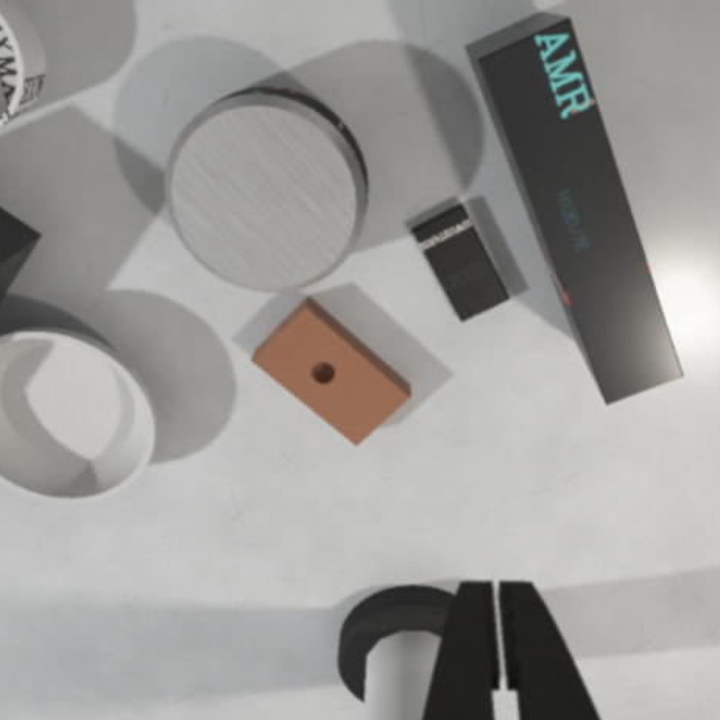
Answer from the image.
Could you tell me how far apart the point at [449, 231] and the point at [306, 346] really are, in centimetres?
about 8.9 cm
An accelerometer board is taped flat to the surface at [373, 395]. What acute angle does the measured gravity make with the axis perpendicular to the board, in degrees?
about 0 degrees
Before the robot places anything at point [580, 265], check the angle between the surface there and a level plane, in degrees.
about 0 degrees
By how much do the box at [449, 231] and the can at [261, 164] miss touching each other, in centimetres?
about 2.3 cm
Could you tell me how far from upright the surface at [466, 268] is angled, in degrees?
about 90 degrees
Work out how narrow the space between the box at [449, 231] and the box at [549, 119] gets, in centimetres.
about 2.2 cm
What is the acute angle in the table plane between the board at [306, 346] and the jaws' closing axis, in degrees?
about 46 degrees
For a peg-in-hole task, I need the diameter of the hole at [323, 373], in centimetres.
about 1.2 cm
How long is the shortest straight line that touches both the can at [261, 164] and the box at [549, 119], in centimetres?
about 5.9 cm
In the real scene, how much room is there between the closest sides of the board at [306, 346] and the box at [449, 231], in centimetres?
about 4.4 cm
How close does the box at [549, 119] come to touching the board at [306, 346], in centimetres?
about 8.7 cm
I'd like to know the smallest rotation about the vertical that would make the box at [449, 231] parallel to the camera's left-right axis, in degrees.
about 60 degrees
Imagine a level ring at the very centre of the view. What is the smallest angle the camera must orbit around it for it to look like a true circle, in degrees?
about 25 degrees
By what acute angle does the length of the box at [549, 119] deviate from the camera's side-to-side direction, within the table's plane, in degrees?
about 65 degrees
